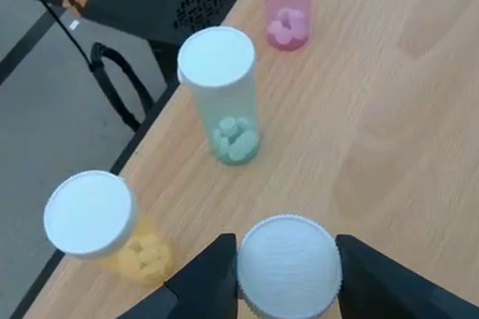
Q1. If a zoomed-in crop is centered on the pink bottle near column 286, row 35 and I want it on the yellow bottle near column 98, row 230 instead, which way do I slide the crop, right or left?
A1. left

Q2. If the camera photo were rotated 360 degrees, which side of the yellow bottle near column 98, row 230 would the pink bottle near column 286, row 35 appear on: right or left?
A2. right

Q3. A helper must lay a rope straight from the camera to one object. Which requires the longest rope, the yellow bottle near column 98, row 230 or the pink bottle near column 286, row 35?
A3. the pink bottle

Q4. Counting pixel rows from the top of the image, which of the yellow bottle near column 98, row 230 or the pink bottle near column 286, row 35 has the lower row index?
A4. the pink bottle

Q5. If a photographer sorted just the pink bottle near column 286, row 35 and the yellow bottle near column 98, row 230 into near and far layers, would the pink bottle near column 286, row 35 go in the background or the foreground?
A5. the background

